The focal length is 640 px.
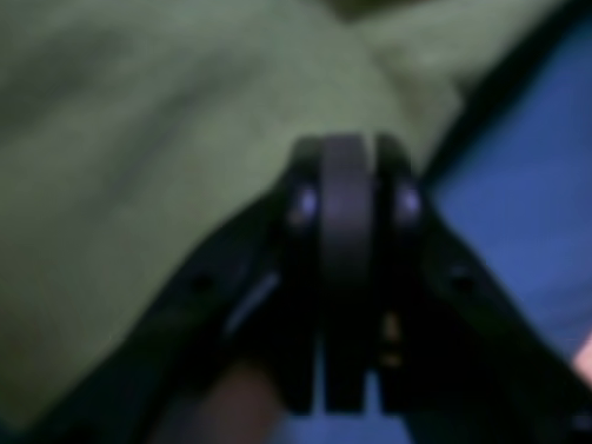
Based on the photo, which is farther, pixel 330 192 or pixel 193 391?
pixel 330 192

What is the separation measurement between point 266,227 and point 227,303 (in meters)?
0.017

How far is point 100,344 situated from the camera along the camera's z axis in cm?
14.5

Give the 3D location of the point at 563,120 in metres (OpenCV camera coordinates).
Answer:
(0.069, -0.026, 0.162)

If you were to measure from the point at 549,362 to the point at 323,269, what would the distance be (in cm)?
3.8

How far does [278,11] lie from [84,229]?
68mm

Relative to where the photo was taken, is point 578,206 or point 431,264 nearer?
point 431,264

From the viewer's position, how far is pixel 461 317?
76 mm

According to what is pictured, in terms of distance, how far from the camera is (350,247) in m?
0.096

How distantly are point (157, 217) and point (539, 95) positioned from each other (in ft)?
0.327

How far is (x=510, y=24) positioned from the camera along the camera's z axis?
0.160 metres

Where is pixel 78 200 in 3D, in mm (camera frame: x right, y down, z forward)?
(-47, -4, 145)

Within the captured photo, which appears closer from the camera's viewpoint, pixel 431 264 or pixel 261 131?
pixel 431 264

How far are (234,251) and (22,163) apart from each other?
0.075 m

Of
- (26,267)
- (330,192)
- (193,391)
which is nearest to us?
(193,391)

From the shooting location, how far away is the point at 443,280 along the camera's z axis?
83 mm

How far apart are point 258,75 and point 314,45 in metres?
0.016

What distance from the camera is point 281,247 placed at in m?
0.092

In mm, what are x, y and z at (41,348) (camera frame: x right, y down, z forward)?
(-55, 27, 143)

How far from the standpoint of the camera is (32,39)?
144 mm

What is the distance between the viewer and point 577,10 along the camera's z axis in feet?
0.535

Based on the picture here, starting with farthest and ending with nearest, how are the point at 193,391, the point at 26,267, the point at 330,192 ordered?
the point at 26,267, the point at 330,192, the point at 193,391

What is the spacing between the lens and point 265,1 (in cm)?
15.4
